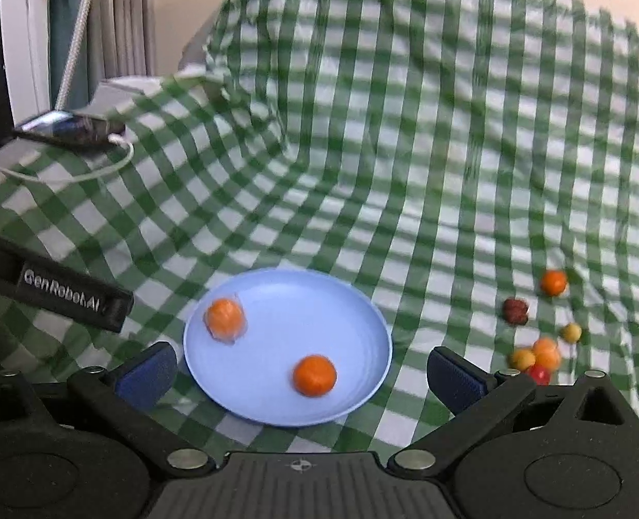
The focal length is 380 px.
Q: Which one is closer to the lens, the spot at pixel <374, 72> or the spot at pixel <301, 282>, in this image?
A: The spot at pixel <301, 282>.
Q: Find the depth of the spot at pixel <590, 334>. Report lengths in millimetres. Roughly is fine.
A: Around 400mm.
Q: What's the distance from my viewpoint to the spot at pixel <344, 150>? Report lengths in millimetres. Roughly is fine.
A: Around 646mm.
